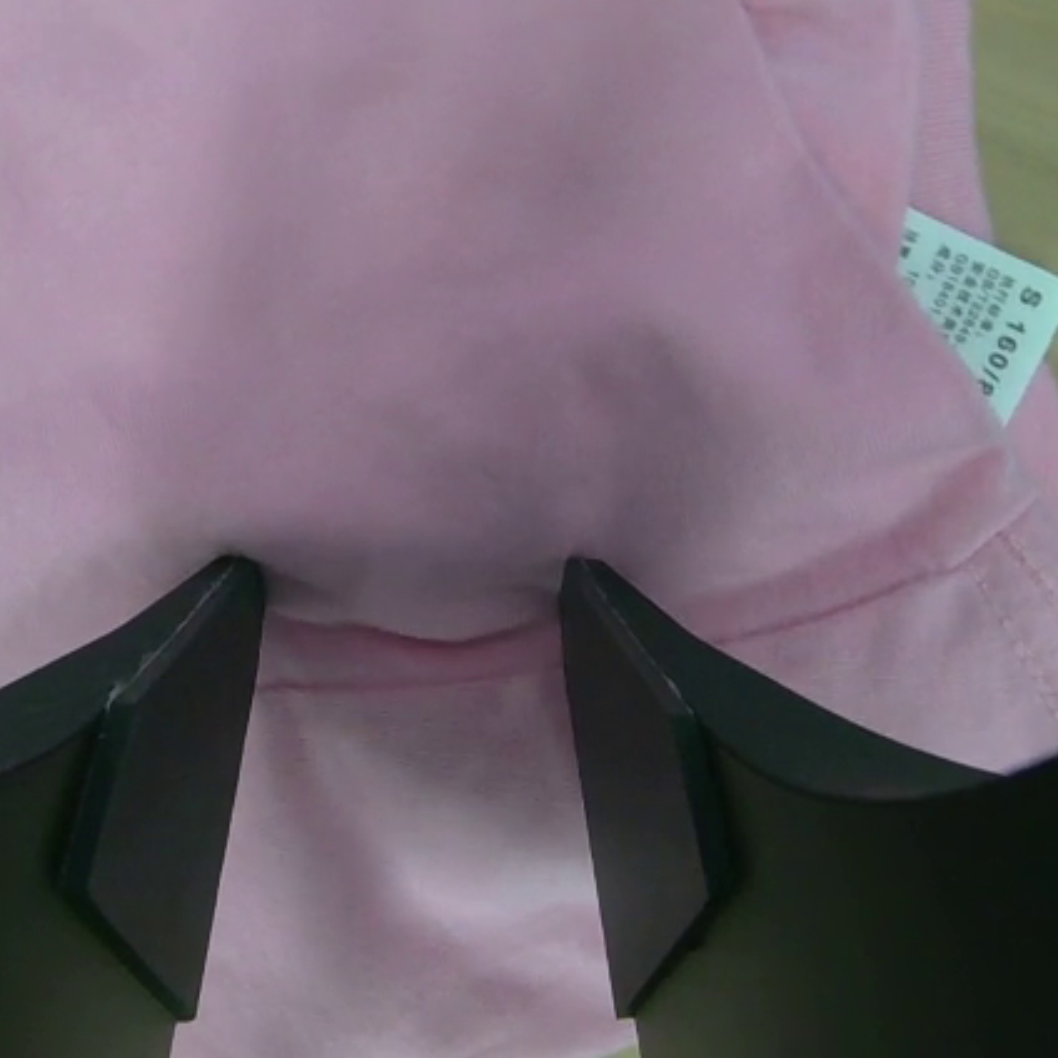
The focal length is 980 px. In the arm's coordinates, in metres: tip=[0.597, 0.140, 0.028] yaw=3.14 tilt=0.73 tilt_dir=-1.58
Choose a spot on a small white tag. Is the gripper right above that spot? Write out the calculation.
Small white tag: at (999, 308)
Going straight down, the gripper lands at: (404, 576)
Gap right in the picture ~ 0.089 m
Gap up in the picture ~ 0.041 m
Picture right, in the arm's axes = (cos(yaw), sin(yaw)) = (cos(3.14), sin(3.14)) = (-1.000, 0.002)
Picture up, in the arm's axes = (-sin(yaw), cos(yaw)) = (-0.002, -1.000)
Move = gap right * picture right + gap up * picture up = 0.089 * (-1.000, 0.002) + 0.041 * (-0.002, -1.000) = (-0.089, -0.041) m
Goal = tip + move = (0.597, 0.140) + (-0.089, -0.041) = (0.508, 0.099) m
Distance to move = sqrt((-0.089)**2 + (-0.041)**2) = 0.098 m
Lined up (within 0.02 m)? 0.098 >= 0.02, so no
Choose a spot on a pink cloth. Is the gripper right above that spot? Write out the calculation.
Pink cloth: at (400, 233)
Going straight down, the gripper lands at: (404, 576)
Gap right in the picture ~ -0.001 m
Gap up in the picture ~ 0.051 m
Picture right, in the arm's axes = (cos(yaw), sin(yaw)) = (cos(3.14), sin(3.14)) = (-1.000, 0.002)
Picture up, in the arm's axes = (-sin(yaw), cos(yaw)) = (-0.002, -1.000)
Move = gap right * picture right + gap up * picture up = -0.001 * (-1.000, 0.002) + 0.051 * (-0.002, -1.000) = (0.001, -0.051) m
Goal = tip + move = (0.597, 0.140) + (0.001, -0.051) = (0.598, 0.089) m
Distance to move = sqrt(0.001**2 + (-0.051)**2) = 0.051 m
Lined up (within 0.02 m)? 0.051 >= 0.02, so no
